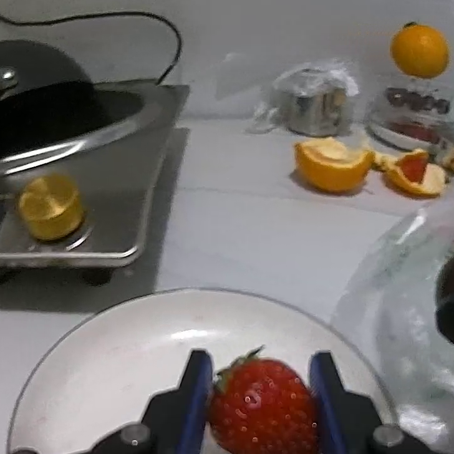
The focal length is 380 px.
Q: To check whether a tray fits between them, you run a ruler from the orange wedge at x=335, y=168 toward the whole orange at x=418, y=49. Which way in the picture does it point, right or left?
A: right
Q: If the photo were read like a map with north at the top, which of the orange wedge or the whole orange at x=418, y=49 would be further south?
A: the orange wedge
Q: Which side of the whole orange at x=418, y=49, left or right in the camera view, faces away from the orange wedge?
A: right
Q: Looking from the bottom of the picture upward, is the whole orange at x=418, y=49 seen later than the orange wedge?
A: yes
